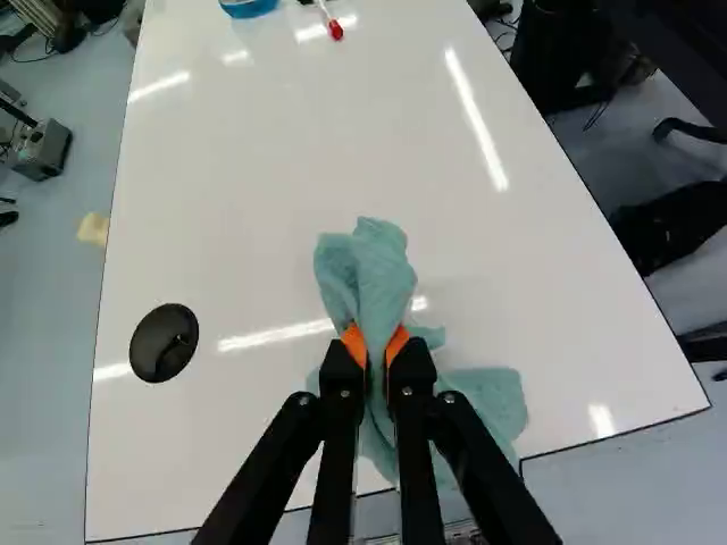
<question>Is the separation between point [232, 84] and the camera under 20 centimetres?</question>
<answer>no</answer>
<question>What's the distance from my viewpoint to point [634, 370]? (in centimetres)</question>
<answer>about 23.6 centimetres</answer>
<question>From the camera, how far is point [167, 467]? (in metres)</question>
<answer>about 0.247 metres</answer>
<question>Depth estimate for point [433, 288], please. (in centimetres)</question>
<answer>about 28.2 centimetres</answer>
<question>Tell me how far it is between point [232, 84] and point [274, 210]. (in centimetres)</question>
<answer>about 26.4 centimetres</answer>
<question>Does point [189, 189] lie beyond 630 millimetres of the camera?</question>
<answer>no</answer>
